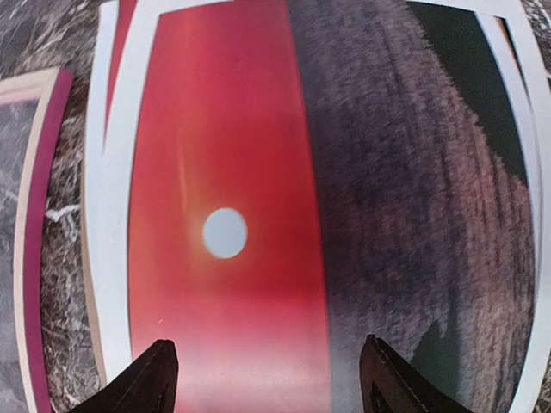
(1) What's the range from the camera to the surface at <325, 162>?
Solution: 15.2 cm
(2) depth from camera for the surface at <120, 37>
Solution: 18.0 cm
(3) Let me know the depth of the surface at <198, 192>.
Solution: 16.2 cm
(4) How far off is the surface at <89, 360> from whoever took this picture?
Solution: 17.5 cm
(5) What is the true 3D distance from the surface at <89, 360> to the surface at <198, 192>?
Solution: 15.9 cm
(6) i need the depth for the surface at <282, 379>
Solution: 14.8 cm
